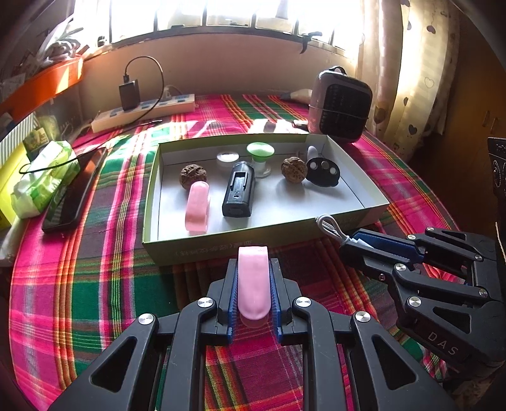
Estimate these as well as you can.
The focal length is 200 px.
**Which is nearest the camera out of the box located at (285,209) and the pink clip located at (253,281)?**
pink clip

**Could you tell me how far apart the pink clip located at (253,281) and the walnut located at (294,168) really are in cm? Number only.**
15.2

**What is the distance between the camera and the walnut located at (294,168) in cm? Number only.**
21.5

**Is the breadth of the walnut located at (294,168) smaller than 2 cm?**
No

